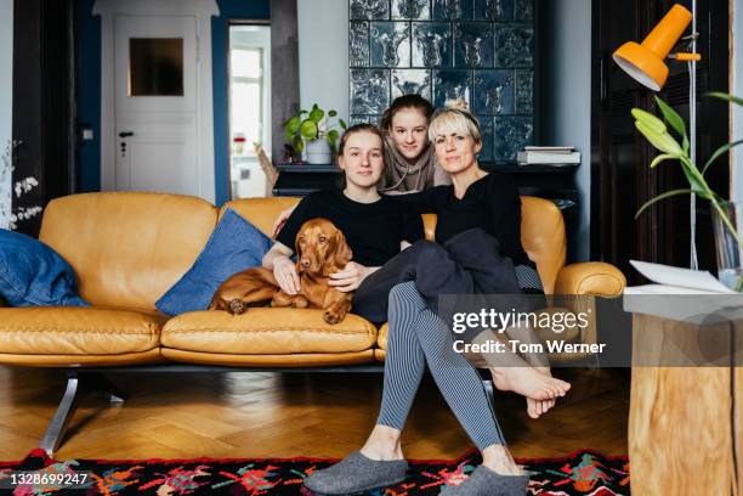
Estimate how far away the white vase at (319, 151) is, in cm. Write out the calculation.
Edges: (303, 151), (331, 151)
True size ≈ 14.9 cm
Size in the image = 331 - 303 = 28 px
Focal length ≈ 800 px
Distance = focal length * true size / size in the image = 800 * 14.9 / 28 = 425.7 cm
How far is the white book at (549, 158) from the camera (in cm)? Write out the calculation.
Edges: (517, 157), (581, 157)
True size ≈ 31.8 cm
Size in the image = 581 - 517 = 64 px
Distance = focal length * true size / size in the image = 800 * 31.8 / 64 = 397.5 cm
